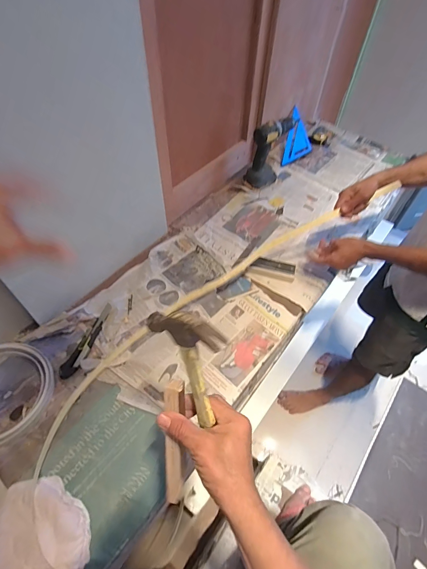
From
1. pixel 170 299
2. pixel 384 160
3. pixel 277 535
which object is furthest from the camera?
pixel 384 160

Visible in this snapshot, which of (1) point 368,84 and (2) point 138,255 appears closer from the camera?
(2) point 138,255

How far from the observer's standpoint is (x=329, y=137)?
1322mm

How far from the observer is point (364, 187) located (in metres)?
0.819

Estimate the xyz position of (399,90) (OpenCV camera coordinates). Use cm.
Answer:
(90.3, -94.2, 152.2)

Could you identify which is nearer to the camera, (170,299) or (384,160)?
(170,299)

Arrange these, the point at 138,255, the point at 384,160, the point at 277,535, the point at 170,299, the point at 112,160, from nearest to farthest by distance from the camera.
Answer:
the point at 277,535
the point at 112,160
the point at 170,299
the point at 138,255
the point at 384,160

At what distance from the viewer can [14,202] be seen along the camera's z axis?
58.8cm

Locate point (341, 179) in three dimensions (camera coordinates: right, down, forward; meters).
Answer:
(0.474, -0.389, 1.163)

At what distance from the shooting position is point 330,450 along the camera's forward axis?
132.4 cm

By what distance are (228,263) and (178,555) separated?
3.476 feet

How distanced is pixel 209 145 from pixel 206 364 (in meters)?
0.663

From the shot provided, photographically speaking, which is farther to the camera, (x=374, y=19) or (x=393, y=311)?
(x=374, y=19)

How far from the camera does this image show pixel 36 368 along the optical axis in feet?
2.326

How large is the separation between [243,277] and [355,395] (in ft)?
3.191

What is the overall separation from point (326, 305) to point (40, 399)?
52.27 inches

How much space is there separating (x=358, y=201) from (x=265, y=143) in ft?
1.151

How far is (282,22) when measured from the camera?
0.866 m

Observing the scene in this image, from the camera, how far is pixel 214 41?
766 millimetres

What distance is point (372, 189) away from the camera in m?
0.814

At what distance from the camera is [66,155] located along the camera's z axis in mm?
622

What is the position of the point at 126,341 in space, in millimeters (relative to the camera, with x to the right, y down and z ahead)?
(-209, 138, 753)

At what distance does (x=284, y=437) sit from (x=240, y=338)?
2.696ft
